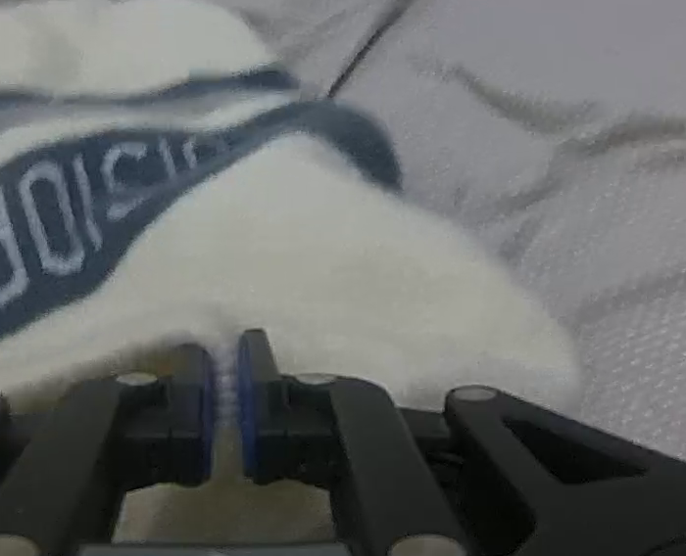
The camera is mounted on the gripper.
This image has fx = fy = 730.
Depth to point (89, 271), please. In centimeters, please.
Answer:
~28.8 centimeters
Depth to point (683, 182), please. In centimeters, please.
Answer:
~31.3 centimeters
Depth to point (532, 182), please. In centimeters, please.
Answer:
~33.8 centimeters
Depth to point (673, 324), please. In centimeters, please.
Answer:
~26.4 centimeters
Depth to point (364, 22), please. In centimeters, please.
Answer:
~48.7 centimeters
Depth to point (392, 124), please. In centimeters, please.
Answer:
~40.0 centimeters
